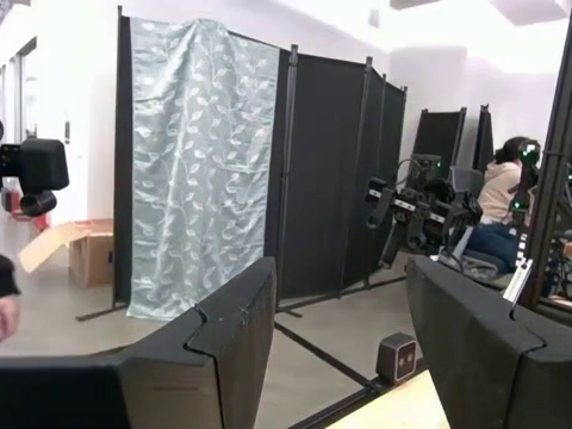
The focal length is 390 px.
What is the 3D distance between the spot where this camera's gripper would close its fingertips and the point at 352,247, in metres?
2.486

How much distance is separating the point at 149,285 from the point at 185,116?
833 millimetres

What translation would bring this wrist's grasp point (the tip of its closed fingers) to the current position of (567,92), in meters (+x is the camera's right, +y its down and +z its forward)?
(0.467, -0.229, 0.521)

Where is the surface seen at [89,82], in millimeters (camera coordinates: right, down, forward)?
(-1227, -828, 2520)

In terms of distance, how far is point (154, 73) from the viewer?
70.56 inches

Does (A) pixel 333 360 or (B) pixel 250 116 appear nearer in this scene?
(A) pixel 333 360

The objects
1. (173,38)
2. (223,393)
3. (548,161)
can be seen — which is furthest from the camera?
(173,38)

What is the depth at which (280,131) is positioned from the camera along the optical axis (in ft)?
6.898

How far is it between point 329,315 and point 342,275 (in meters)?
0.327

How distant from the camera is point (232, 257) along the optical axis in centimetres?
208.1

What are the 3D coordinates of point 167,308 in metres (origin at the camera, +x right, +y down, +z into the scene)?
(-0.583, 0.463, 1.971)

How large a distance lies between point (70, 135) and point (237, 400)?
117.26 inches

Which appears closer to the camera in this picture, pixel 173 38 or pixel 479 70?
pixel 173 38

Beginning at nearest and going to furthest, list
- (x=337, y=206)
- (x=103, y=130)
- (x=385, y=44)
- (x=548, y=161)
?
1. (x=548, y=161)
2. (x=337, y=206)
3. (x=103, y=130)
4. (x=385, y=44)

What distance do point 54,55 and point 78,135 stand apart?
562mm

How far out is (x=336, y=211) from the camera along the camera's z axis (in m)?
2.395

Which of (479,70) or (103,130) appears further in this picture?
(479,70)

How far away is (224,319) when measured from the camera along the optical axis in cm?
7.1

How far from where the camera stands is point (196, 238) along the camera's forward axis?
194.3 cm

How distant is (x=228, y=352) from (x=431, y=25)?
343.9 centimetres

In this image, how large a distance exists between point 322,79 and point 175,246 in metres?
1.198

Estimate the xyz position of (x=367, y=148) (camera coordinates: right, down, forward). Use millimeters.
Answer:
(525, -423, 2460)

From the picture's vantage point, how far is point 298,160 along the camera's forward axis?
7.125ft

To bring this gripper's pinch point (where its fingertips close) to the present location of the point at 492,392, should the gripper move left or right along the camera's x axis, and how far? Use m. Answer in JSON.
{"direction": "right", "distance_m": 0.017}

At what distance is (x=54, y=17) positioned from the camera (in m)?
2.623

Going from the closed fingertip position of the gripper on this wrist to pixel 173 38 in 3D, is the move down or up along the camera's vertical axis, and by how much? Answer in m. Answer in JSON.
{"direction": "up", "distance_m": 0.803}

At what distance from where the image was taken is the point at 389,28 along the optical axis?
10.697 ft
